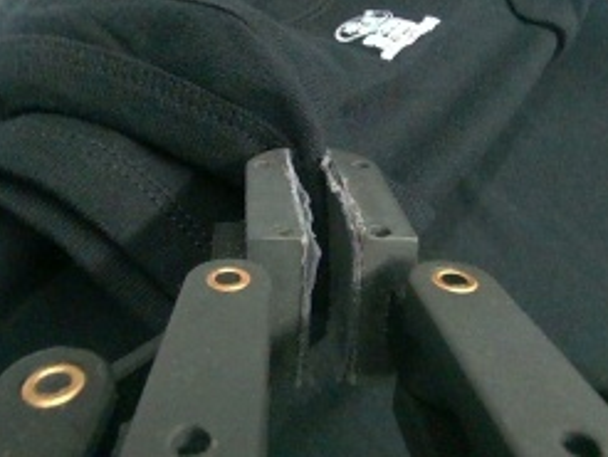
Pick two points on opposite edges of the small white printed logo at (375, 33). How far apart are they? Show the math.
Physical span ≈ 2.7 cm
Opposite edges: (337, 29), (418, 39)
Span in the image = √((418 − 337)² + (39 − 29)²) = 82 px
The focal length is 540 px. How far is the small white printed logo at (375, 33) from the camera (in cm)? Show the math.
Distance from the camera = focal length × physical span / span in the image = 540 × 2.7 / 82 = 17.8 cm
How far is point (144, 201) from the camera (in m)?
0.101
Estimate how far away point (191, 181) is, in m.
0.113
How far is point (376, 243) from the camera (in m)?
0.077
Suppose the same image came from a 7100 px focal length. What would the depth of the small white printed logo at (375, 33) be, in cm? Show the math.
Distance from the camera = focal length × physical span / span in the image = 7100 × 2.7 / 82 = 233.8 cm
